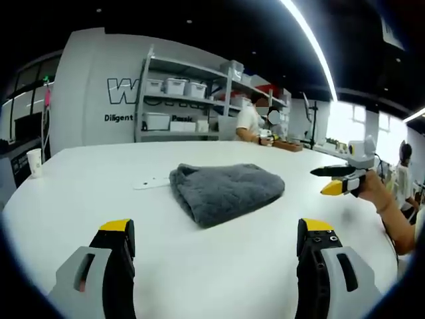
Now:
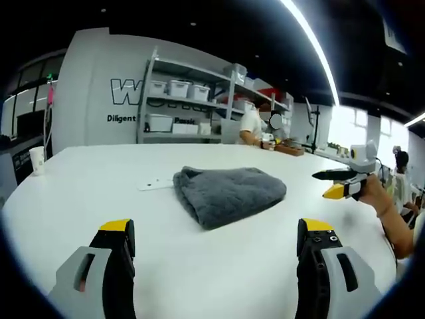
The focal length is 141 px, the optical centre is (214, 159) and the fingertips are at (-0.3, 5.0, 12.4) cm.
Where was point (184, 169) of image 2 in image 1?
[180, 166]
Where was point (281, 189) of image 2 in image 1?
[279, 185]
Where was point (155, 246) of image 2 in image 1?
[154, 245]
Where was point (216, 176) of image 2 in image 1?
[213, 173]
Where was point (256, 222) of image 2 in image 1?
[254, 219]
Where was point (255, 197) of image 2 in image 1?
[253, 194]
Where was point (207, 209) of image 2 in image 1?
[203, 207]
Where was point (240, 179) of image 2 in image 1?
[237, 176]
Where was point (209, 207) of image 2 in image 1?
[205, 205]
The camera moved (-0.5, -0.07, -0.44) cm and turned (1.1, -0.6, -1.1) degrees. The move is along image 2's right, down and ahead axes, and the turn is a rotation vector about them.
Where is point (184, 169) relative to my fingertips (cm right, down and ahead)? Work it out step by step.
Same point in image 1: (180, 166)
Lens distortion: small
Corrected for the turn = (180, 166) rotated by (-1.1, 0.6, 1.1) degrees = (181, 168)
Parallax in x = 181 - 184 = -3 px, too small to triangulate
Depth ≈ 30.9 cm
Right of the camera = (x - centre x) · depth / focal length = (184 - 214) · 30.9 / 141 = -6.6 cm
Down from the camera = (y - centre y) · depth / focal length = (169 - 159) · 30.9 / 141 = 2.2 cm
Offset = (right, down, depth) - fingertips = (-6.6, 2.2, 30.9) - (-0.3, 5.0, 12.4) = (-6.3, -2.8, 18.5) cm
Between the fingers? no
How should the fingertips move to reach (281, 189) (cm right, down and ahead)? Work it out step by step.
Same point in image 1: (279, 185)
Lens distortion: small
Corrected for the turn = (279, 185) rotated by (-1.1, 0.6, 1.1) degrees = (281, 189)
Parallax in x = 281 - 281 = 0 px, too small to triangulate
Depth ≈ 31.6 cm
Right of the camera ≈ 16.4 cm
Down from the camera ≈ 7.4 cm
Offset = (right, down, depth) - fingertips = (16.4, 7.4, 31.6) - (-0.3, 5.0, 12.4) = (16.7, 2.4, 19.2) cm
Between the fingers? no
